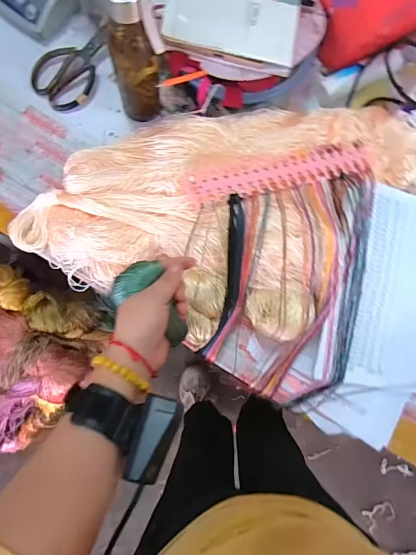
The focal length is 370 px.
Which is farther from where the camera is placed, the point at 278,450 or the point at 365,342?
the point at 278,450

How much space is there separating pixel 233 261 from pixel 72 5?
51.2cm

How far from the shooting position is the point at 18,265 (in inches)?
38.77

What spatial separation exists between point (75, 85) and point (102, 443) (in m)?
0.562

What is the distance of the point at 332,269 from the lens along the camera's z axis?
51.6 centimetres

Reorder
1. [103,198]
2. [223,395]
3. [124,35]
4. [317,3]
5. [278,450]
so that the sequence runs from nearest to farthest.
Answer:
[124,35] < [103,198] < [317,3] < [278,450] < [223,395]

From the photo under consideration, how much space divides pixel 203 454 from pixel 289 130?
2.970ft

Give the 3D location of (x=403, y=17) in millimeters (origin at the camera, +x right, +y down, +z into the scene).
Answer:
(312, -415, 584)

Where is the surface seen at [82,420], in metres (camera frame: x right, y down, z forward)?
(-0.104, 0.119, 0.312)

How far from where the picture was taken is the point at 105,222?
20.65 inches

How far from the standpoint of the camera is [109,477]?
0.301 metres

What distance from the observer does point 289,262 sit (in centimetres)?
52.1

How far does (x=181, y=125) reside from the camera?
56.7 centimetres

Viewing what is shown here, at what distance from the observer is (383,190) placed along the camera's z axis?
55.9 centimetres

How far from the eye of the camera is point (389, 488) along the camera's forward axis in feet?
4.154

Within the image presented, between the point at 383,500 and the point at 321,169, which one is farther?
the point at 383,500

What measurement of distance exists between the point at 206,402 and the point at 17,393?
516 mm

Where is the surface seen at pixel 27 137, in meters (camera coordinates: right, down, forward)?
(-0.292, -0.228, 0.600)

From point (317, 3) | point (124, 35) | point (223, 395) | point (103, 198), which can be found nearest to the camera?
point (124, 35)

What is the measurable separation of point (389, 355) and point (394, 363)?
0.059 feet

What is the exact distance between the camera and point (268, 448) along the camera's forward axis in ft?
3.436

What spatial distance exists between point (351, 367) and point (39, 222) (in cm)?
52.1

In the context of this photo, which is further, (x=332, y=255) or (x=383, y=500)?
(x=383, y=500)
